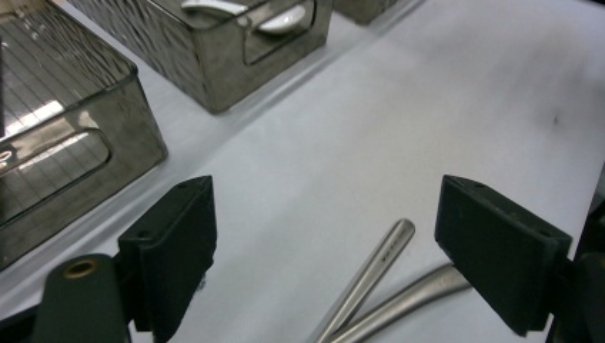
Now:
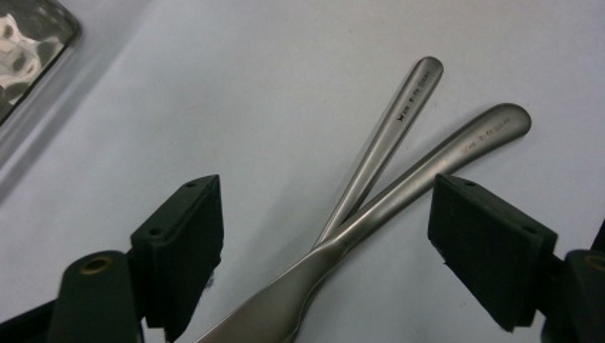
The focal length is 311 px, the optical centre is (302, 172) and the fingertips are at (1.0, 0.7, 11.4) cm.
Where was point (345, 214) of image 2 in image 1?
[336, 328]
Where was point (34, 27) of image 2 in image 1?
[140, 151]
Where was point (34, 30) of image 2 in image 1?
[139, 153]
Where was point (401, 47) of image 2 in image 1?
[387, 209]
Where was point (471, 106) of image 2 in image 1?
[434, 259]
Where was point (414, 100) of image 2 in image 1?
[394, 248]
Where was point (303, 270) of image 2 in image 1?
out of view
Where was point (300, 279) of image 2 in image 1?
out of view
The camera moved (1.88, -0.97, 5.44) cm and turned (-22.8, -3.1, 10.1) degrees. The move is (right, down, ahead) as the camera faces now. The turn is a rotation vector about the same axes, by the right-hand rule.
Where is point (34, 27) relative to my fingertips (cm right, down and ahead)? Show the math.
Same point in image 1: (140, 151)
Lens distortion: small
Without the rotation = (140, 151) rotated by (22.8, 3.1, -10.1) degrees = (134, 50)
Shift in x = 134 - 34 = 100 px
Pixels from centre = 134 - 302 = -168 px
Depth = (focal length · move right - pixels from centre · move ahead) / shift = (311 · 1.88 - (-168) · 5.44) / 100 = (584.68 - (-913.92)) / 100 = 1498.6 / 100 = 15.0 cm
Right of the camera = (x - centre x) · depth / focal length = (34 - 302) · 15.0 / 311 = -12.9 cm
Down from the camera = (y - centre y) · depth / focal length = (27 - 172) · 15.0 / 311 = -7.0 cm
Offset = (right, down, depth) - fingertips = (-12.9, -7.0, 15.0) - (1.0, 0.7, 11.4) = (-13.9, -7.7, 3.6) cm
Between the fingers? no
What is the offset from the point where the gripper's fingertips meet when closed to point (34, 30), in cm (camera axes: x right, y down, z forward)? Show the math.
Same point in image 1: (139, 153)
Lens distortion: small
Without the rotation = (139, 153) rotated by (22.8, 3.1, -10.1) degrees = (134, 53)
Shift in x = 134 - 34 = 100 px
Pixels from centre = 134 - 302 = -168 px
Depth = (focal length · move right - pixels from centre · move ahead) / shift = (311 · 1.88 - (-168) · 5.44) / 100 = (584.68 - (-913.92)) / 100 = 1498.6 / 100 = 15.0 cm
Right of the camera = (x - centre x) · depth / focal length = (34 - 302) · 15.0 / 311 = -12.9 cm
Down from the camera = (y - centre y) · depth / focal length = (30 - 172) · 15.0 / 311 = -6.8 cm
Offset = (right, down, depth) - fingertips = (-12.9, -6.8, 15.0) - (1.0, 0.7, 11.4) = (-13.9, -7.5, 3.6) cm
Between the fingers? no
